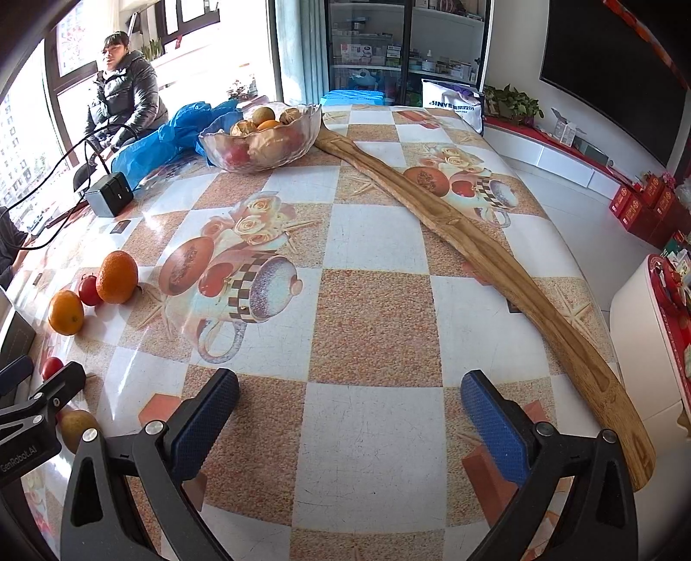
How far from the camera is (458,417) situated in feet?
0.333

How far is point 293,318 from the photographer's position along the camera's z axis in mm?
132

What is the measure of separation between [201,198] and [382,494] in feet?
0.830

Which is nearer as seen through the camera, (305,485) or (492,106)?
(305,485)

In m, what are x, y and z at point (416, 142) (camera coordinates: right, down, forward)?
(0.079, -0.176, 0.263)

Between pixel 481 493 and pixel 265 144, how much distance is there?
0.270 m

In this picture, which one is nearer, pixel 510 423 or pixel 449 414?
pixel 510 423

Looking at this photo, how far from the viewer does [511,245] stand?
0.522ft

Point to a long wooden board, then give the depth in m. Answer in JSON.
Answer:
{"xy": [497, 263], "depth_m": 0.137}

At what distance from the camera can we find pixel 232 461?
0.295 feet

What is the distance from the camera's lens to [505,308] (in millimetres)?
133

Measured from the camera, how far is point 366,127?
0.294 meters

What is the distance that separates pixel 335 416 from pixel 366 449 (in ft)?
0.063

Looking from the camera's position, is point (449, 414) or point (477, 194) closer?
point (449, 414)

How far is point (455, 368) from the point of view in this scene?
0.115 meters

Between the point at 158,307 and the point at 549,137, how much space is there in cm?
219.9

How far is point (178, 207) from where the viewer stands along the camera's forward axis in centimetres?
19.8

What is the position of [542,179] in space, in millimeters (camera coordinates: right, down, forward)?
(1375, -818, 1382)

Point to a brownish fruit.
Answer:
(78, 427)
